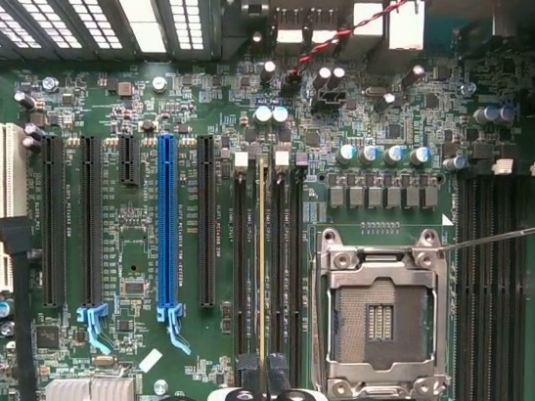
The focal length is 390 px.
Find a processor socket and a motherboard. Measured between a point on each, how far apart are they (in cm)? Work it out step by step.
Processor socket: pixel (385, 292), depth ≈ 21.1 cm
Motherboard: pixel (222, 210), depth ≈ 21.1 cm
Offset in the image plane ≈ 10.0 cm
Depth offset = 21.1 − 21.1 = 0.0 cm
Distance = √(offset in the image plane² + depth offset²) = √(10.0² + 0.0²) = 10.0 cm
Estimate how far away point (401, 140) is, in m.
0.213
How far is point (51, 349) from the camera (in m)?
0.210
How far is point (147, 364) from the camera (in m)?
0.211
